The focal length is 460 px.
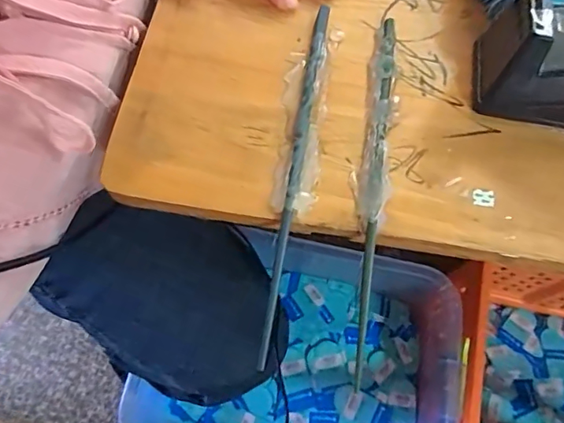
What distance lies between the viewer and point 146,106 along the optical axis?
289 millimetres

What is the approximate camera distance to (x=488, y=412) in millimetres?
860

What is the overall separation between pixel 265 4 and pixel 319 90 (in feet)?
0.277

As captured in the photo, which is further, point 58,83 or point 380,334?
point 380,334

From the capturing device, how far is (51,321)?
96.4 centimetres

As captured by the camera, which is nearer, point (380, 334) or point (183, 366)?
point (183, 366)

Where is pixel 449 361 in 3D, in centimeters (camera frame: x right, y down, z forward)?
(24.5, 21.9, 67.5)

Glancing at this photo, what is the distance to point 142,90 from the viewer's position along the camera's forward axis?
29.4 cm

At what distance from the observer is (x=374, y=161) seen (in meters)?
0.274

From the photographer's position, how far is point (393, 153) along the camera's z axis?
28.3cm

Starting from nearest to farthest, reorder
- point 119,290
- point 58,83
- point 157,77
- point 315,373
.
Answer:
point 58,83
point 157,77
point 119,290
point 315,373

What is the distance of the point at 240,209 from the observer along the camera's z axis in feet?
0.884

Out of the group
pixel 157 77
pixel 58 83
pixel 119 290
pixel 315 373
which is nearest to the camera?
pixel 58 83

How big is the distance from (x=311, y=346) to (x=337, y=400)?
0.091 meters

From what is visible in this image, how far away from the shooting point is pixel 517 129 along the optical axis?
292 millimetres

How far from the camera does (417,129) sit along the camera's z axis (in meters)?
0.290

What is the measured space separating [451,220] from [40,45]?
9.75 inches

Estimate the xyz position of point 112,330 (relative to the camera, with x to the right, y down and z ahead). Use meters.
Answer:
(-0.178, 0.124, 0.492)

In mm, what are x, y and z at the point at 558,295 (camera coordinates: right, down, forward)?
(493, 149, 812)

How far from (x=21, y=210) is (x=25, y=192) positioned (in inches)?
0.56

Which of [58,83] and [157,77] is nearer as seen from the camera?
[58,83]

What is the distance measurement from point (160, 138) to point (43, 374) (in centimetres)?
83.2

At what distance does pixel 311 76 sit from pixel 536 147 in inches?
5.96
